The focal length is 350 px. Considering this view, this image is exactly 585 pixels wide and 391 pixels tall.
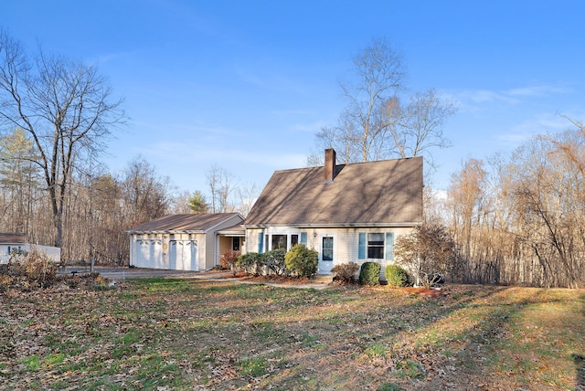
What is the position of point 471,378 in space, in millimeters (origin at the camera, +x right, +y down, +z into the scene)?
(2512, 2577, 4914)

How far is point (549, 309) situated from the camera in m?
10.1

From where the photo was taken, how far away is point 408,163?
18.4 m

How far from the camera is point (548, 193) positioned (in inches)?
651

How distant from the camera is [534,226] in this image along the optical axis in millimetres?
15633

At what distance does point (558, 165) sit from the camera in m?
16.9

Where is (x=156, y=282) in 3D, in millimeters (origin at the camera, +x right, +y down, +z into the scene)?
(-5934, 3816, 15281)

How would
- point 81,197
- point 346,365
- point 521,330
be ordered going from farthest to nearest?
point 81,197, point 521,330, point 346,365

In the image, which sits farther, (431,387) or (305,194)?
(305,194)

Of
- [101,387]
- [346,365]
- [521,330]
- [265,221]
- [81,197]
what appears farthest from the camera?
[81,197]

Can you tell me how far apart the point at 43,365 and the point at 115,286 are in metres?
8.74

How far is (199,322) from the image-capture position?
820cm

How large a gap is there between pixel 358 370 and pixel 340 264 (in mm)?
10860

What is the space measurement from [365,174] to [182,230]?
11581 millimetres

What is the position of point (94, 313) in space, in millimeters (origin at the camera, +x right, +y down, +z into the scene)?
(-4888, 2924, 8633)

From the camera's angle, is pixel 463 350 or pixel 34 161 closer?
pixel 463 350

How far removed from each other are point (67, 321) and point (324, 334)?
18.9 ft

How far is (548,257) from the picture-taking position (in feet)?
49.2

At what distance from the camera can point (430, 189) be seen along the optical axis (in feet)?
89.2

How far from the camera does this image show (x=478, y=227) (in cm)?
1809

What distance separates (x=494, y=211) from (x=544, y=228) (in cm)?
604

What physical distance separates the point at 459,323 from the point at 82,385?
7.60 metres

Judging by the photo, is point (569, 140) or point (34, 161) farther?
point (34, 161)
